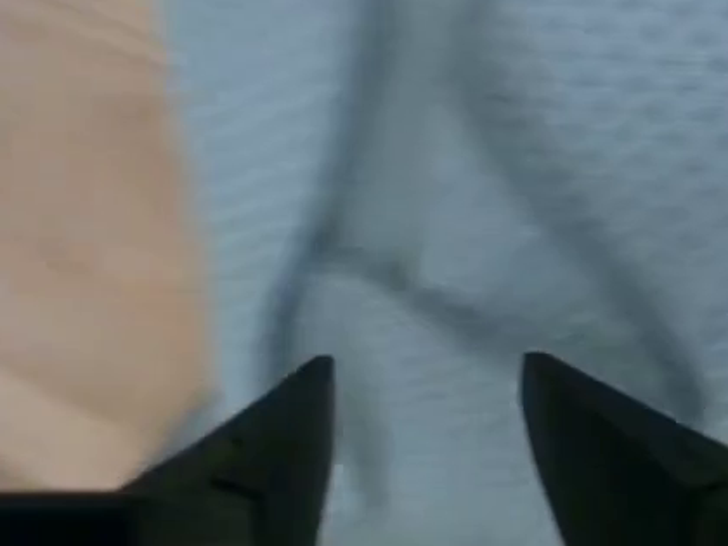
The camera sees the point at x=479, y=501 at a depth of 5.8 inches.
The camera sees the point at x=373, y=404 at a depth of 6.3 inches.
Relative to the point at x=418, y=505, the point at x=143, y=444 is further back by 1.8 inches.
